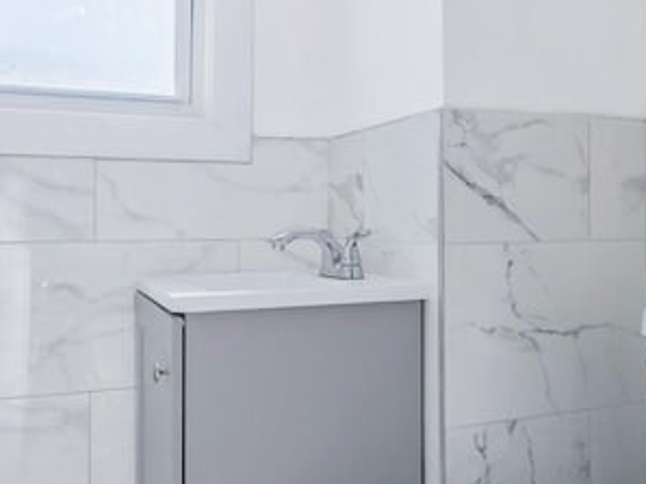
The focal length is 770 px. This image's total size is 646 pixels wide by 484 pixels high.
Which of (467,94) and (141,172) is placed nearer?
(467,94)

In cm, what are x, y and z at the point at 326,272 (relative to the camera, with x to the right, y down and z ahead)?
(1, 6, 147)

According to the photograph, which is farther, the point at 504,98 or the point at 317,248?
the point at 317,248

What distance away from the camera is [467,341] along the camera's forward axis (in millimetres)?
1255

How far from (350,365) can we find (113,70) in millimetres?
863

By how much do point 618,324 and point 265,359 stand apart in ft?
2.21

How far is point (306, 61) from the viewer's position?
170 centimetres

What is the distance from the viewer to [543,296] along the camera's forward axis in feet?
4.32

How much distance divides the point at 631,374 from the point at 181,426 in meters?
0.83

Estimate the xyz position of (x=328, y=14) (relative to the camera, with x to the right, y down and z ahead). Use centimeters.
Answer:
(1, -51, 172)

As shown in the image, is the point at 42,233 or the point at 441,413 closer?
the point at 441,413

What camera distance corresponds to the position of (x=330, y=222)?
1695mm

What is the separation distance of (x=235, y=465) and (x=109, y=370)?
1.66 ft

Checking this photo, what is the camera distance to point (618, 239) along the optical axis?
140 centimetres

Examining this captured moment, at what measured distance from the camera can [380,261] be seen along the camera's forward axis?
4.77ft

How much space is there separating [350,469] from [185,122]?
2.59 feet

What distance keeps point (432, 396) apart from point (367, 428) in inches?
4.8

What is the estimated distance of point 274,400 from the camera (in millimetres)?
1162

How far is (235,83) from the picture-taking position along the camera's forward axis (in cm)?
164

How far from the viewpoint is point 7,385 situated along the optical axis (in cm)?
148

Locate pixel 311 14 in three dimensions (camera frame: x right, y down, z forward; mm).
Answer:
(-25, -504, 1707)
